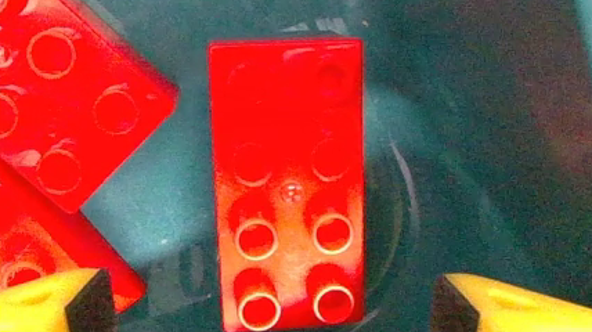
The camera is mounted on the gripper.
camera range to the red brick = 11 cm
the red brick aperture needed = 3 cm
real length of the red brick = 6 cm
